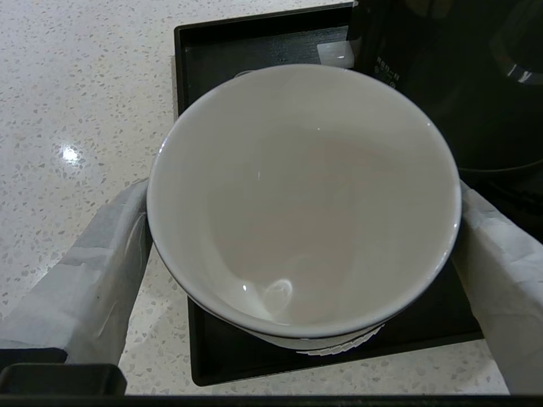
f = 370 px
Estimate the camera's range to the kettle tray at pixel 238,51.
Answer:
around 28.1 centimeters
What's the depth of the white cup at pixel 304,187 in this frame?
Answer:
around 14.4 centimeters
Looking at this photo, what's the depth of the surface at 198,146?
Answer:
around 12.5 centimeters
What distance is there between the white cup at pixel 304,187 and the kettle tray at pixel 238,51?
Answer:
around 18.0 centimeters
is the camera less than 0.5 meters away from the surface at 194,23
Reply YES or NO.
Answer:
YES
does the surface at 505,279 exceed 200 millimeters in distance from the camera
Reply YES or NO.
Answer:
NO
